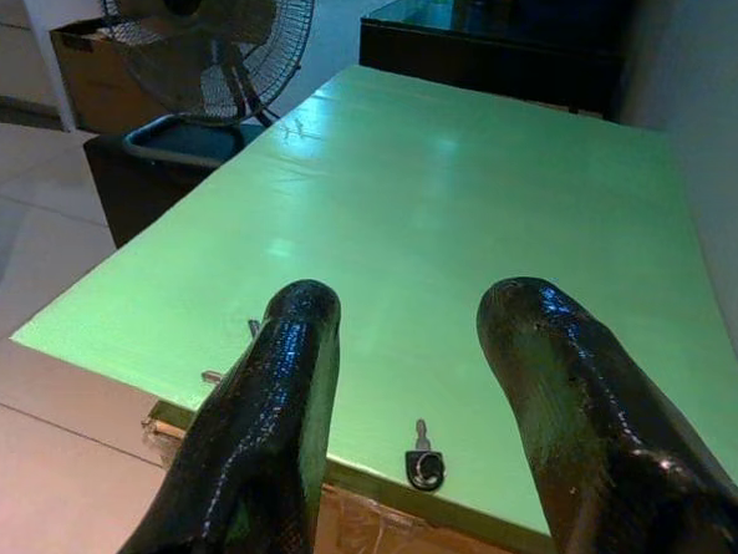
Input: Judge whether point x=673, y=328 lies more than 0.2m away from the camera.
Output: yes
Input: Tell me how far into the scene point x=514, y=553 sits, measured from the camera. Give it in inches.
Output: approx. 9.9in
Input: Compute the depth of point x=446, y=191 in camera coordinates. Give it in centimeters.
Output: approx. 48.6cm
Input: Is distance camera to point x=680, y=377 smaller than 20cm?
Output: no
